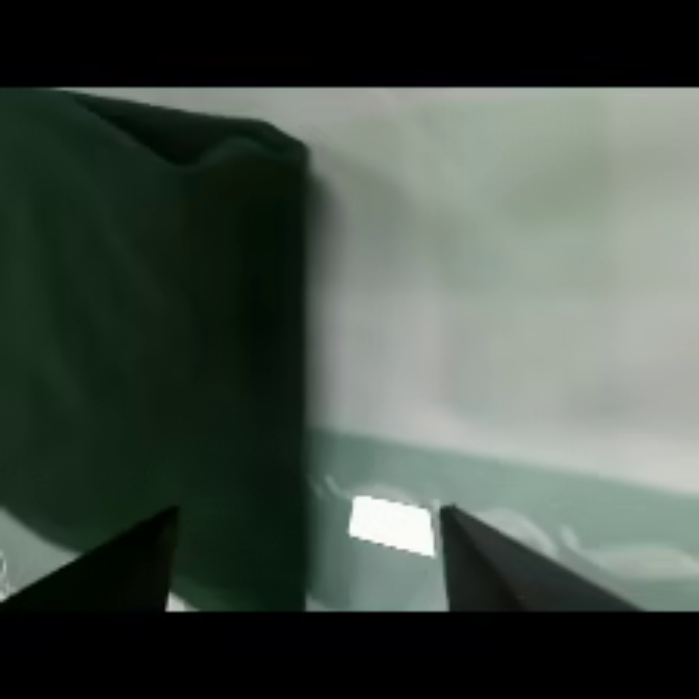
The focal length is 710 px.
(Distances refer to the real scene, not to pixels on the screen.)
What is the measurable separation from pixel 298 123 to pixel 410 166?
0.034 m

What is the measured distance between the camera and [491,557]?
0.524 ft

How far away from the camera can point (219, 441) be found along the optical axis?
245 mm

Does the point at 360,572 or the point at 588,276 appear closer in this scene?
the point at 588,276

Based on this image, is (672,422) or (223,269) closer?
(672,422)

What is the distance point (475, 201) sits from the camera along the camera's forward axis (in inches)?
6.28

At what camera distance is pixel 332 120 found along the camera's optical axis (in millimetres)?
174

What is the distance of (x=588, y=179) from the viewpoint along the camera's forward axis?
0.471 feet

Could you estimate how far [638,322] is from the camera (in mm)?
148

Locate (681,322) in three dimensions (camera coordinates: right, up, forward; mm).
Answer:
(75, 13, 143)

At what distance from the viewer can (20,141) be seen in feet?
0.806

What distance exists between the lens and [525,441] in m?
0.176

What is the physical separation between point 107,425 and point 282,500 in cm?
7.4

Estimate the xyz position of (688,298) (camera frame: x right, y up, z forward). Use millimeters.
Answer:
(75, 18, 140)

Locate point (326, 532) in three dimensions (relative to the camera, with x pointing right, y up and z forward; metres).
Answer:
(0.008, -0.048, 0.241)

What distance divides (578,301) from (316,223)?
2.78 inches

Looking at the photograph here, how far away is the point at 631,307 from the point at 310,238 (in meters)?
0.084

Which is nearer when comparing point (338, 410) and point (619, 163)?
point (619, 163)

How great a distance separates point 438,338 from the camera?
17.9 centimetres

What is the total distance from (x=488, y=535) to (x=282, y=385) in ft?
0.269

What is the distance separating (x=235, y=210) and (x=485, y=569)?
11.9 cm
